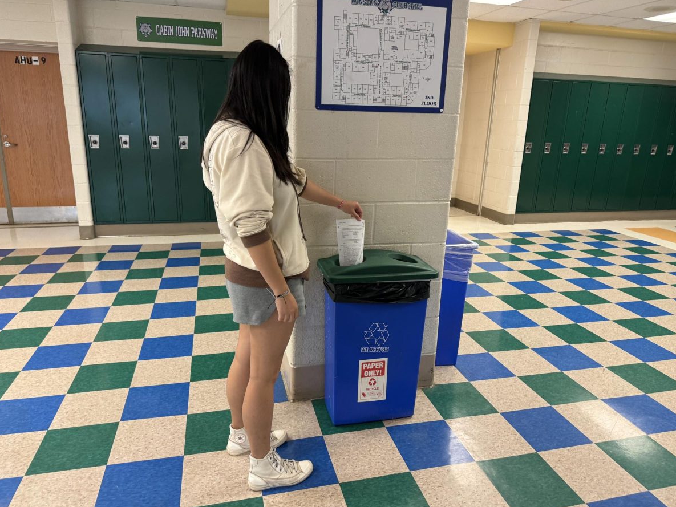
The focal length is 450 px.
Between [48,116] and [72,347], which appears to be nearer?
[72,347]

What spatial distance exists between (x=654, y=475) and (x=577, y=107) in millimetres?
6080

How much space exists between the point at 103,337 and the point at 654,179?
26.4 feet

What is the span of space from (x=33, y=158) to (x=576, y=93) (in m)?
7.44

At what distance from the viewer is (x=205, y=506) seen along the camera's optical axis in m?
1.66

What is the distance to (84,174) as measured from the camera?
5.21m

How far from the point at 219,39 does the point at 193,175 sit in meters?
1.66

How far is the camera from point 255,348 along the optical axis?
1.61 m

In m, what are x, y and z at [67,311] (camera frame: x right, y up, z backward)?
(-1.98, -0.43, -3.33)

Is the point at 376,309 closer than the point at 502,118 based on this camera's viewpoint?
Yes

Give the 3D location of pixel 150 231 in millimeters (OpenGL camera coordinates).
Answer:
(-2305, 266, -5584)

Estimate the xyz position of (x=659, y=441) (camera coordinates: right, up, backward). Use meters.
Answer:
(1.49, -0.87, -2.09)

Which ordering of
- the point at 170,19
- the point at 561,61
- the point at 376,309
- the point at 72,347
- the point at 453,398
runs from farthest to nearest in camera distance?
the point at 561,61, the point at 170,19, the point at 72,347, the point at 453,398, the point at 376,309

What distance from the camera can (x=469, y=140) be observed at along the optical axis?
7.65 meters

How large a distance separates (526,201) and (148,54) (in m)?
5.44

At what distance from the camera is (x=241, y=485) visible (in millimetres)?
1775

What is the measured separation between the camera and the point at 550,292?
4.00 meters

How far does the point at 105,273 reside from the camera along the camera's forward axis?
4161 millimetres

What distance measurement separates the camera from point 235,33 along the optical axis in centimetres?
549

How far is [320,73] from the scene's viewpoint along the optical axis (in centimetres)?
198

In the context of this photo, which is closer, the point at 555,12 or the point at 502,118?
the point at 555,12

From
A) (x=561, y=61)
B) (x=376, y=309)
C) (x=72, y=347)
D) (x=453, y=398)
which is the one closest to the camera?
(x=376, y=309)

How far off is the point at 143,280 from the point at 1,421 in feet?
6.49
